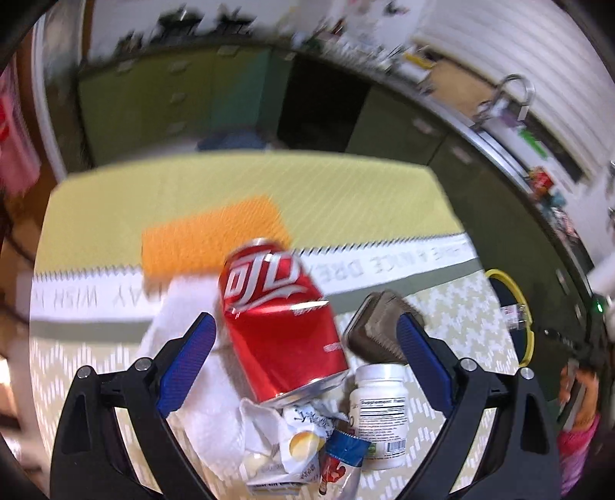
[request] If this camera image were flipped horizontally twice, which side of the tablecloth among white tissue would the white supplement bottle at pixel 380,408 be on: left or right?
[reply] right
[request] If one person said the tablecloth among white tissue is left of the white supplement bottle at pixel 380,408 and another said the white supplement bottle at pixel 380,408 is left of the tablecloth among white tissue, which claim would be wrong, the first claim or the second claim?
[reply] the second claim
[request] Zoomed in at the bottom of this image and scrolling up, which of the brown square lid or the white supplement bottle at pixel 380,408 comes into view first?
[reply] the white supplement bottle
